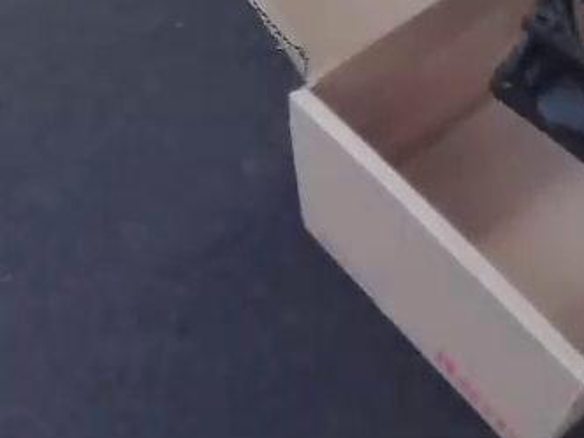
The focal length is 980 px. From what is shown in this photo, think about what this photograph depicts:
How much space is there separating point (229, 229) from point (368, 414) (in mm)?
91

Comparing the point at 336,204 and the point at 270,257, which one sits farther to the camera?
the point at 270,257

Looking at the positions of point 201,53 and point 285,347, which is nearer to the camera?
point 285,347

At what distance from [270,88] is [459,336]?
0.503ft

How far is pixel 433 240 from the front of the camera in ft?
0.909

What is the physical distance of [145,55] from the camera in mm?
424

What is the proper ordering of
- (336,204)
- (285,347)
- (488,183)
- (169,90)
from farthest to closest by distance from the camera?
(169,90) → (488,183) → (285,347) → (336,204)

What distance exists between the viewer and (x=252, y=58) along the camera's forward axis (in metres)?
0.419

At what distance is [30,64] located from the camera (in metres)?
0.426

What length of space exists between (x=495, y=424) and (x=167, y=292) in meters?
0.131

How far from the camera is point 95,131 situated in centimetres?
40.4

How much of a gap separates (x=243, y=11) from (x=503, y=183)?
0.144 m

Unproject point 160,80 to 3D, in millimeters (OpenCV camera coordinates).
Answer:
(-57, -61, 416)

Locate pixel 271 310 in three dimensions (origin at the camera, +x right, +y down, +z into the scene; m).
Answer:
(-0.007, 0.034, 0.360)

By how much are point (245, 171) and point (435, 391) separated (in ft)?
0.385

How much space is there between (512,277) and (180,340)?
0.127m

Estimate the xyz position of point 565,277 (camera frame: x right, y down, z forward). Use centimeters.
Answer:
(10.4, 2.1, 35.9)

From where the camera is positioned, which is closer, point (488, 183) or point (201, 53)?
point (488, 183)

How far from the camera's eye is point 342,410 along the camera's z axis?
1.117 feet

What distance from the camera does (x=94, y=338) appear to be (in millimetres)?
358

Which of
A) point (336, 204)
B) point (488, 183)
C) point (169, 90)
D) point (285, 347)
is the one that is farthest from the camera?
point (169, 90)

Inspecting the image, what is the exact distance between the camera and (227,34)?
42.8 centimetres

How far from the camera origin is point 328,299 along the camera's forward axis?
36.2 cm
